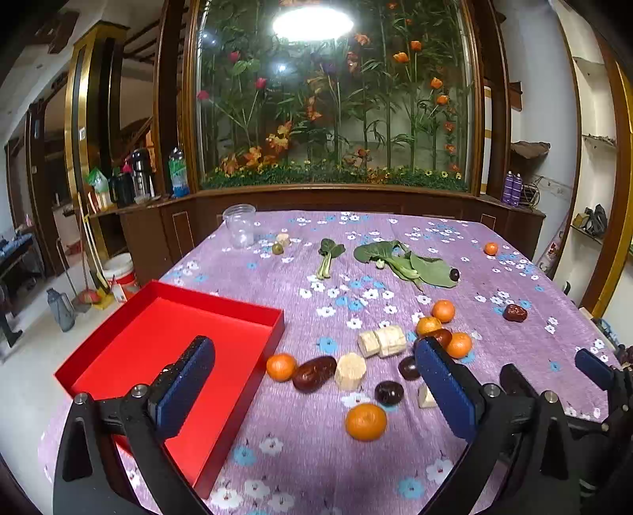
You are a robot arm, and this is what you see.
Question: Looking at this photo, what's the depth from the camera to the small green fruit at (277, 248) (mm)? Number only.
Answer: 501

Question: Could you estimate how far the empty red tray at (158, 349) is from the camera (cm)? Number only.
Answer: 25.3

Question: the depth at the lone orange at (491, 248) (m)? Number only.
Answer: 0.486

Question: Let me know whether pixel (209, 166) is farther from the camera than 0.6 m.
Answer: yes

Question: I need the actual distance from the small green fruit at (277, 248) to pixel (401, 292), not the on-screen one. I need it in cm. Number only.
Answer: 26.4

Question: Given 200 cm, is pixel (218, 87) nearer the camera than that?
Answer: yes

